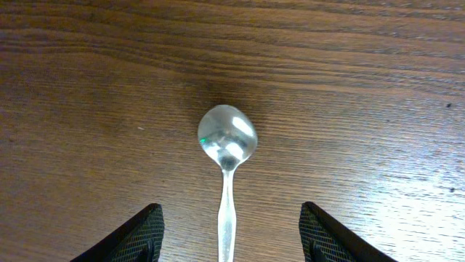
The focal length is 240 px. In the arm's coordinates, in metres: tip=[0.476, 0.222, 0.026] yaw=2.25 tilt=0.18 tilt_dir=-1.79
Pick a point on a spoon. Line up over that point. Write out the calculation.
Spoon: pixel (228, 138)
Spot straight below the gripper: (238, 176)
Offset right in the picture ≈ -0.003 m
Offset up in the picture ≈ 0.026 m
Picture right, in the arm's axes = (cos(yaw), sin(yaw)) = (cos(2.25), sin(2.25)) = (-0.628, 0.778)
Picture up, in the arm's axes = (-sin(yaw), cos(yaw)) = (-0.778, -0.628)
Move = offset right · picture right + offset up · picture up = -0.003 · (-0.628, 0.778) + 0.026 · (-0.778, -0.628) = (-0.018, -0.019) m
Goal = tip + move = (0.476, 0.222) + (-0.018, -0.019) = (0.458, 0.203) m
Length of the move = √((-0.018)² + (-0.019)²) = 0.026 m
Already lined up (within 0.02 m)? 0.026 ≥ 0.02, so no
